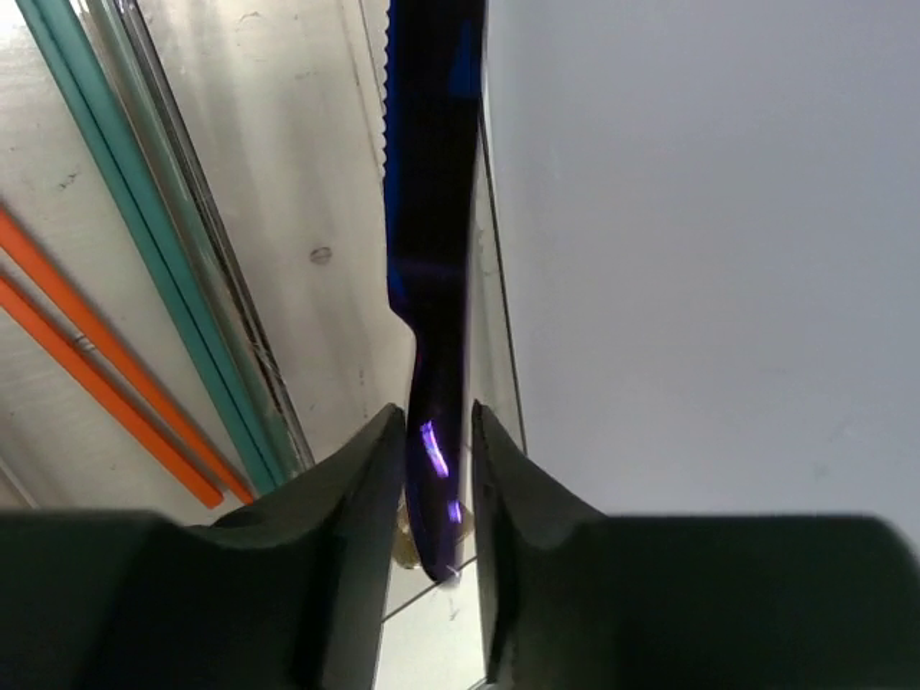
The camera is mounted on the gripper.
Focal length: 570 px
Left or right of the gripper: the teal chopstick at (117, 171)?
I'd say left.
